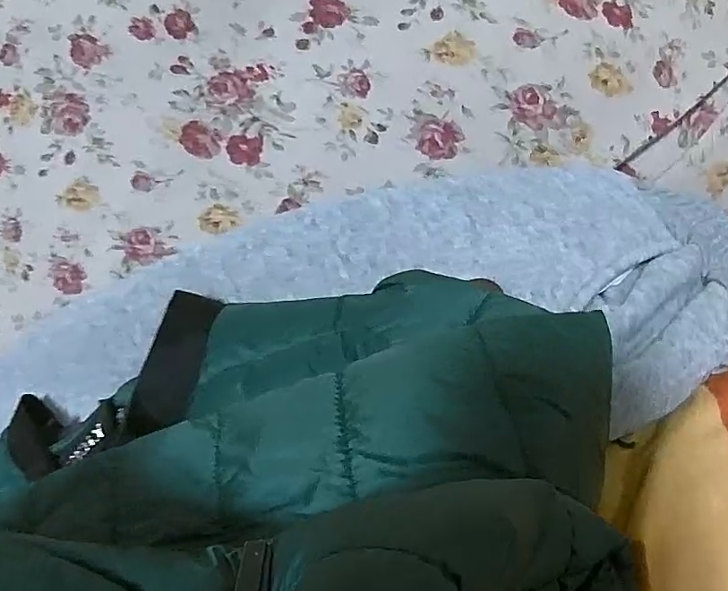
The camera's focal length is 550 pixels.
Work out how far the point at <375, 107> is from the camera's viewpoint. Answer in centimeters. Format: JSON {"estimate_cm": 32.1}
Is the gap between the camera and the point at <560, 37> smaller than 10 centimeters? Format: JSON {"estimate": false}
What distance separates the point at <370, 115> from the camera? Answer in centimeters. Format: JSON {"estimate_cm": 32.2}
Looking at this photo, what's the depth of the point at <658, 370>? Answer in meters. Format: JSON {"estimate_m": 0.222}
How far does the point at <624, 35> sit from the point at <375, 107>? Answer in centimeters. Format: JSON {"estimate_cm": 17.3}
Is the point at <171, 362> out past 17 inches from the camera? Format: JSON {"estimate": false}
